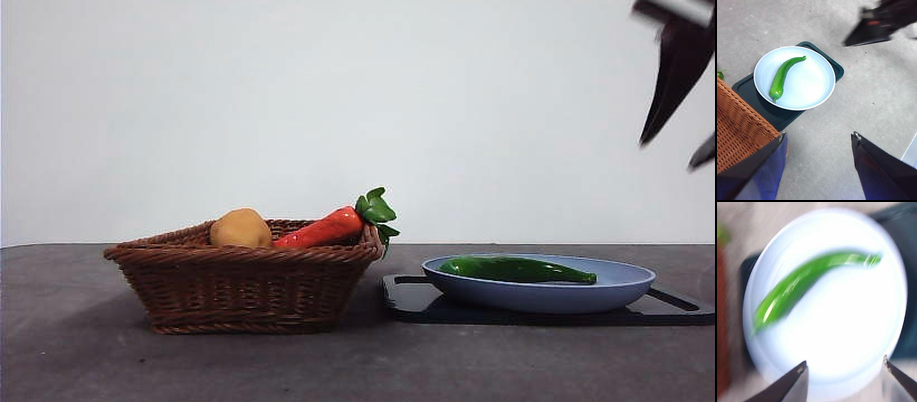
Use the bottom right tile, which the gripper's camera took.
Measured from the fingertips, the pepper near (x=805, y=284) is 16.2 centimeters away.
